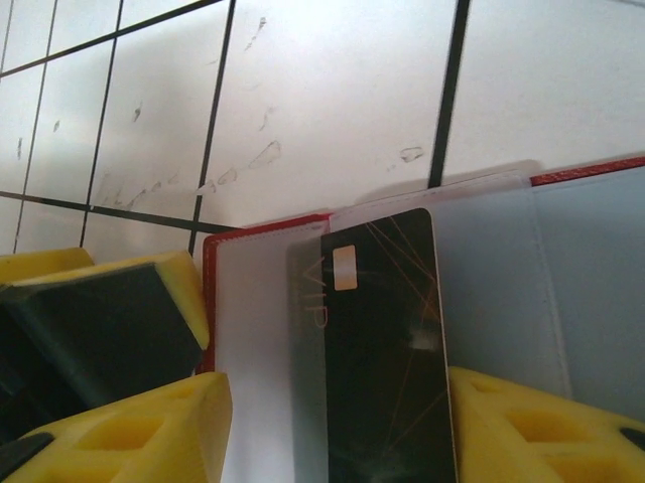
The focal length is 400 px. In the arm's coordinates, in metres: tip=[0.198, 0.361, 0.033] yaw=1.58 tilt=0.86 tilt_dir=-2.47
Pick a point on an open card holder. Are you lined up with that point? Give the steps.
Open card holder: at (264, 333)
Going straight down, the gripper lands at: (349, 387)
Error right in the image ≈ -0.042 m
Error up in the image ≈ 0.012 m
Image right, in the arm's axes = (cos(yaw), sin(yaw)) = (cos(1.58), sin(1.58)) = (-0.009, 1.000)
Image up, in the arm's axes = (-sin(yaw), cos(yaw)) = (-1.000, -0.009)
Move = error right × image right + error up × image up = -0.042 × (-0.009, 1.000) + 0.012 × (-1.000, -0.009) = (-0.012, -0.042) m
Target = tip + move = (0.198, 0.361) + (-0.012, -0.042) = (0.186, 0.319) m
Distance to move = √((-0.012)² + (-0.042)²) = 0.044 m
Lined up (within 0.02 m)? 0.044 ≥ 0.02, so no
